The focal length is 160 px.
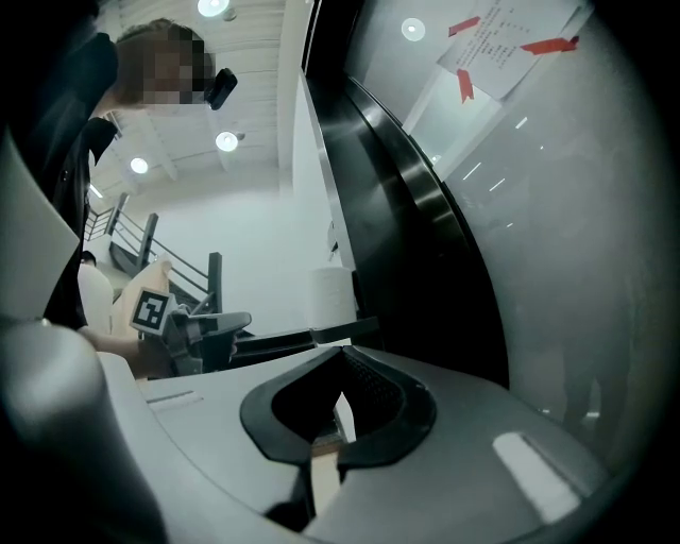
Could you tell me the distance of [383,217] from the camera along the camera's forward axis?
0.35 meters

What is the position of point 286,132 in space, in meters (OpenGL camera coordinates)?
(-1.304, 3.301, -3.076)

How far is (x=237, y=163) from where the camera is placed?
12.807 ft

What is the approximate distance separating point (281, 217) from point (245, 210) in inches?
37.95

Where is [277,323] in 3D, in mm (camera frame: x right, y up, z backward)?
(-1266, -1111, -3038)

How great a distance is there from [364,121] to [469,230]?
0.60 m

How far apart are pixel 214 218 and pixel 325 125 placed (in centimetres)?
438.2

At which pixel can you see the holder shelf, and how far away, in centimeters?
(318, 334), 21.5 centimeters

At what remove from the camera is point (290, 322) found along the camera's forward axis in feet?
10.13

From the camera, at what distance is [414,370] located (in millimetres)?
69

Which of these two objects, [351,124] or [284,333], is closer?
[351,124]

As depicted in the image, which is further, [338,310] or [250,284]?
[250,284]

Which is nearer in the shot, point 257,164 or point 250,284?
point 250,284

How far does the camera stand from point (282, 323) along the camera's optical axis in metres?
3.05

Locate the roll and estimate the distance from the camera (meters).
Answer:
(332, 298), 0.263 meters

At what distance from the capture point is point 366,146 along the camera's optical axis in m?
0.44

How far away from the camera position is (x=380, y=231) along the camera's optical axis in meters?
0.34

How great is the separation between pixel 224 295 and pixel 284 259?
4.997 ft

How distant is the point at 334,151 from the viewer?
15.80 inches
